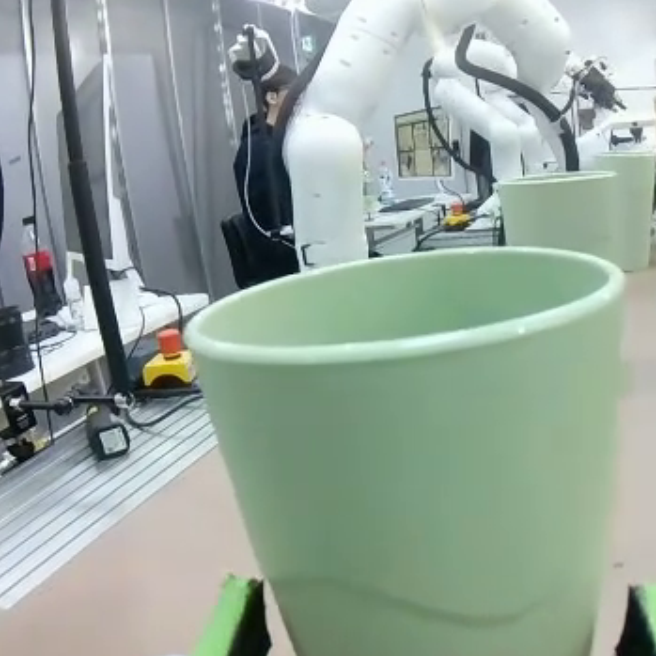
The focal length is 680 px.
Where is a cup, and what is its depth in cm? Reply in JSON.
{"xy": [427, 515], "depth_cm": 11.0}
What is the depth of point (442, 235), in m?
2.47
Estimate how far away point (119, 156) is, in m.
3.43
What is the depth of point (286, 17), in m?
4.74
